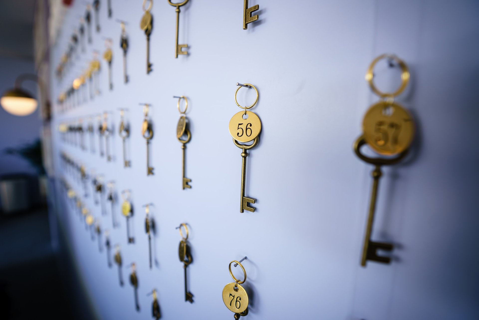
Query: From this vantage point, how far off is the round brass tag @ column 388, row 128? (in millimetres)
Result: 143
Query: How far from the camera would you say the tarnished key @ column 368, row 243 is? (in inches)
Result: 6.1
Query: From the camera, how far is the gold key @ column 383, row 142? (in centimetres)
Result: 14.5
